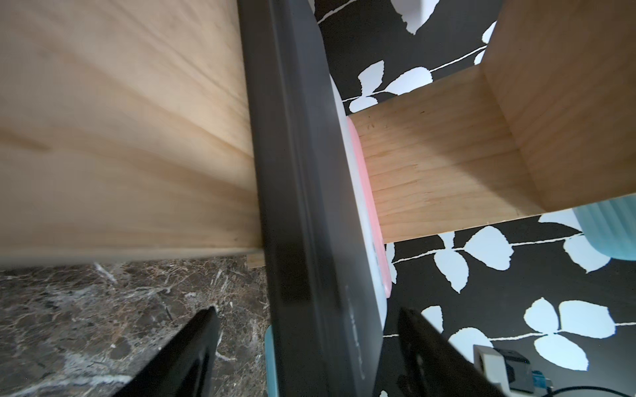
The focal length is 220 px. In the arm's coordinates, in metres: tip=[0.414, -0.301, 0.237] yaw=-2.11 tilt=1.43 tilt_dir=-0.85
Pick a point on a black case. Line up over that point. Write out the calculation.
Black case: pixel (296, 172)
Spot straight below the gripper: (39, 360)
Offset right in the image ≈ -0.052 m (measured parallel to the ground, though from here the point appears right of the landing spot)
Offset up in the image ≈ 0.027 m
Image right, in the arm's axes = (cos(yaw), sin(yaw)) = (cos(-2.11), sin(-2.11)) = (-0.513, -0.858)
Image up, in the arm's axes = (-sin(yaw), cos(yaw)) = (0.858, -0.513)
Move = offset right * image right + offset up * image up = -0.052 * (-0.513, -0.858) + 0.027 * (0.858, -0.513) = (0.050, 0.031) m
New position = tip + move = (0.414, -0.301) + (0.050, 0.031) = (0.464, -0.270) m
Length of the move = sqrt(0.050^2 + 0.031^2) = 0.059 m
Lined up before moving (within 0.02 m)? 0.059 >= 0.02, so no
